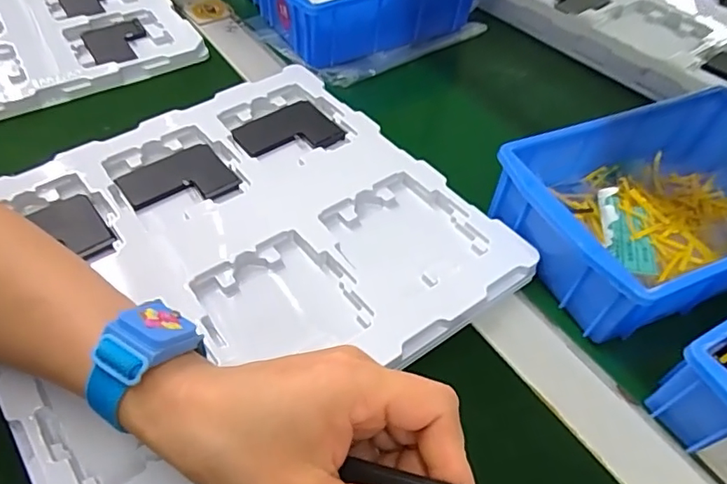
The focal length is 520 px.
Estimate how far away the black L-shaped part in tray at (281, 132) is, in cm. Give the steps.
Endpoints: (233, 139), (339, 126)
Physical span ≈ 8.9 cm
Apparent span = sqrt((339 - 233)^2 + (139 - 126)^2) = 107 px
Distance = focal length * physical span / apparent span = 520 * 8.9 / 107 = 43.3 cm
